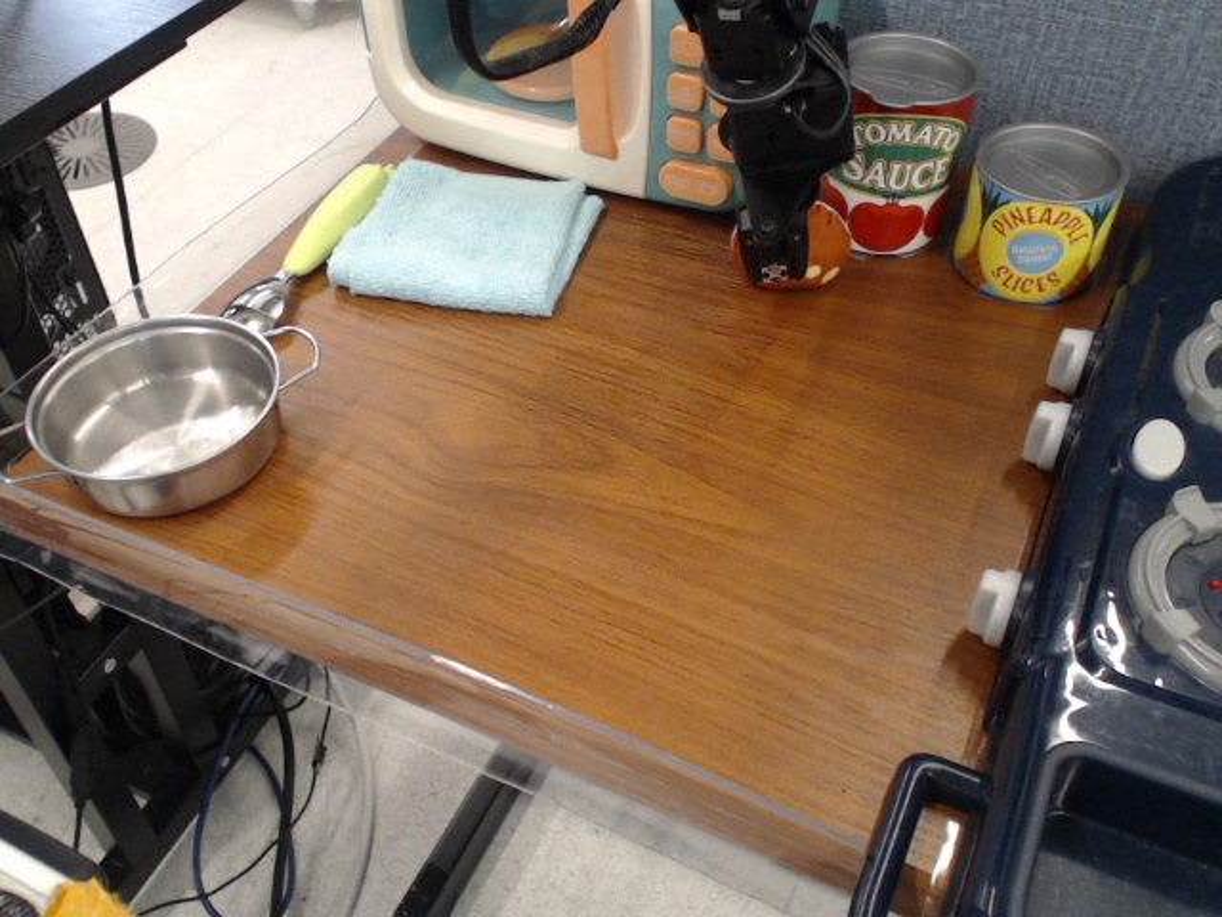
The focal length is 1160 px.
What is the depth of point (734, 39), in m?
0.420
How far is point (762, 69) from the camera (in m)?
0.430
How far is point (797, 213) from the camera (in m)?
0.483
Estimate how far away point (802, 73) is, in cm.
43.9
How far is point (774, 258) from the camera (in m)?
0.481
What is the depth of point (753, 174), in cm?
47.8
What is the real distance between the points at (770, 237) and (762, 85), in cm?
5.9
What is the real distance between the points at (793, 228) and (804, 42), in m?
0.079
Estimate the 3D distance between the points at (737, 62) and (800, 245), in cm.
8.8
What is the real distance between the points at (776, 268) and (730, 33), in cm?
10.2
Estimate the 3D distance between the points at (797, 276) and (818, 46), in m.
0.112
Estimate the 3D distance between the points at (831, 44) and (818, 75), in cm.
1.5
